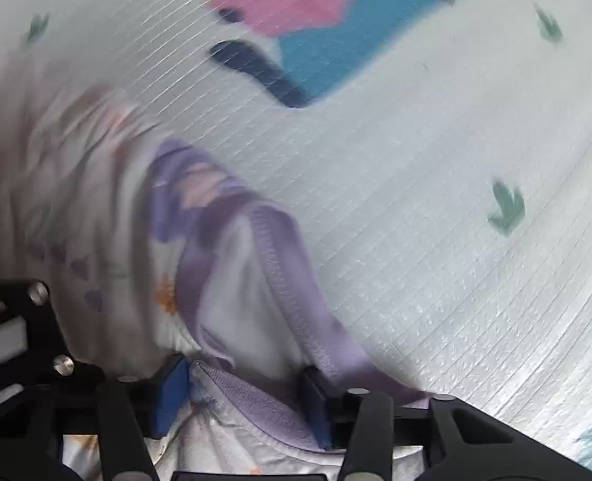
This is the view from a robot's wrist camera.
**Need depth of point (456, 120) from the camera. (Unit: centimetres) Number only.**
17.6

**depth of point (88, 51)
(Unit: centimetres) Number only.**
18.8

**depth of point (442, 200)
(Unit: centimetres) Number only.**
16.8

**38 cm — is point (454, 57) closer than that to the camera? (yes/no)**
Yes.

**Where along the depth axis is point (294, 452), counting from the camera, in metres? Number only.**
0.134

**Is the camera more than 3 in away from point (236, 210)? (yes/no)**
Yes.

